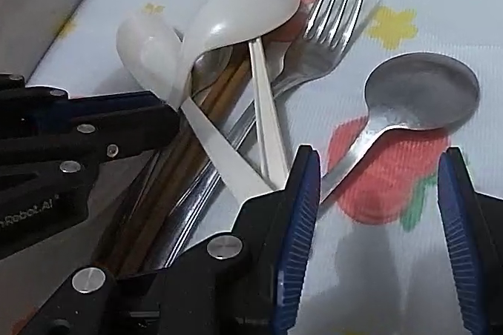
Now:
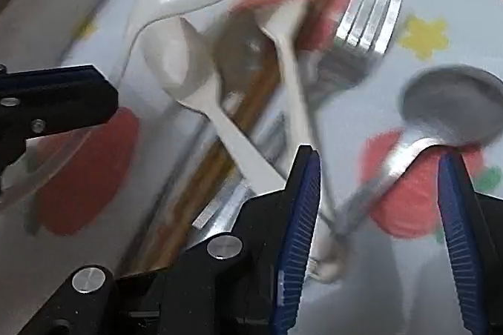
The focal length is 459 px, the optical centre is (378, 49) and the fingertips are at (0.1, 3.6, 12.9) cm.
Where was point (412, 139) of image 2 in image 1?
[378, 127]
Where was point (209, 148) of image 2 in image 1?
[182, 141]
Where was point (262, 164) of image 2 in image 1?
[234, 157]
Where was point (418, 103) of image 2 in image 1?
[385, 91]
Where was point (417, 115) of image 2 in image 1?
[383, 103]
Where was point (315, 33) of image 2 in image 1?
[286, 26]
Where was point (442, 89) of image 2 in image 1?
[409, 77]
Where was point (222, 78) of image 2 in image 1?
[194, 71]
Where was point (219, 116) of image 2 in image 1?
[192, 110]
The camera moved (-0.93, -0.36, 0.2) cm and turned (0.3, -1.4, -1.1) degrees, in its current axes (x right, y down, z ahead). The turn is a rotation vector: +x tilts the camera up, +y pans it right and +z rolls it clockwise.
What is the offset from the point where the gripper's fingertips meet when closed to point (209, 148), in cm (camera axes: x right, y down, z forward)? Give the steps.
In image 1: (182, 141)
Lens distortion: too large to triangulate
Estimated depth ≈ 18.5 cm
Right of the camera ≈ -7.3 cm
Down from the camera ≈ 4.3 cm
Offset = (right, down, depth) - fingertips = (-7.3, 4.3, 18.5) - (0.1, 3.6, 12.9) = (-7.4, 0.7, 5.6) cm
Between the fingers? no
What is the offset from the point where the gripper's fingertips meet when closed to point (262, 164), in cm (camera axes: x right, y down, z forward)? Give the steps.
In image 1: (234, 157)
Lens distortion: too large to triangulate
Estimated depth ≈ 17.2 cm
Right of the camera ≈ -4.6 cm
Down from the camera ≈ 4.5 cm
Offset = (right, down, depth) - fingertips = (-4.6, 4.5, 17.2) - (0.1, 3.6, 12.9) = (-4.7, 0.9, 4.3) cm
Between the fingers? no
